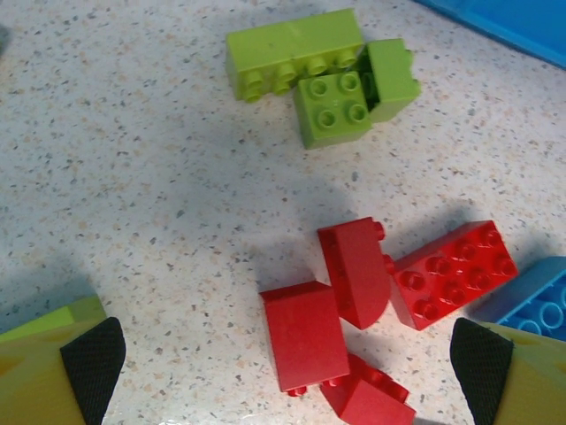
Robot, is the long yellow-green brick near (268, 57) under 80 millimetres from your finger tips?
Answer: no
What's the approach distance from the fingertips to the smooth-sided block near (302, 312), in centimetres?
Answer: That'd be 4.4 centimetres.
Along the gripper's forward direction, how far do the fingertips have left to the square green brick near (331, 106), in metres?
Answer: 0.109 metres more.
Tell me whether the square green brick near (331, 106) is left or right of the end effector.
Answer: The square green brick near (331, 106)? right.
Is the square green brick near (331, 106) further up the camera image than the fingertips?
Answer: Yes.
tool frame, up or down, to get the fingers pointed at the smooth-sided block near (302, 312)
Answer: In the gripper frame, pointing straight at the smooth-sided block near (302, 312) requires the gripper to move down.
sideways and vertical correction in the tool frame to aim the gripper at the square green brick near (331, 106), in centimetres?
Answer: Move the gripper 2.1 centimetres right and 4.2 centimetres up.
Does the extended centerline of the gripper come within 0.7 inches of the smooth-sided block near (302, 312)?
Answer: no
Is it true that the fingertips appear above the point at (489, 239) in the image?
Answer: No.
